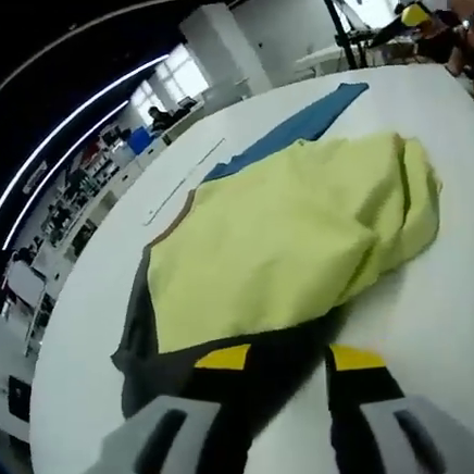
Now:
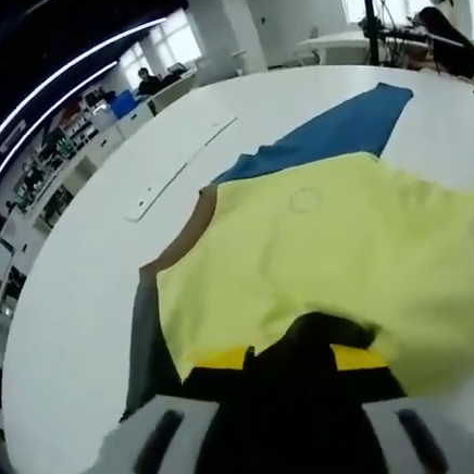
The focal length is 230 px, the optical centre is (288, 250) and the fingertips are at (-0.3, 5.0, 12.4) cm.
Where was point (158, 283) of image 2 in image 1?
[151, 255]
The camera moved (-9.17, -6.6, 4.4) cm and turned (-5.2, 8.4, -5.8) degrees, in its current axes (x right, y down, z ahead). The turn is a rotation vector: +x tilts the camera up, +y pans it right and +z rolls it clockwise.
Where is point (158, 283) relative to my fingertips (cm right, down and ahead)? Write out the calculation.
Match in image 1: (151, 255)
Lens distortion: too large to triangulate
Depth ≈ 18.6 cm
Right of the camera ≈ -12.0 cm
Down from the camera ≈ 3.0 cm
From the fingertips = (right, down, depth) - fingertips = (-12.0, 3.0, 18.6) - (-0.3, 5.0, 12.4) = (-11.7, -2.0, 6.2) cm
Between the fingers? no
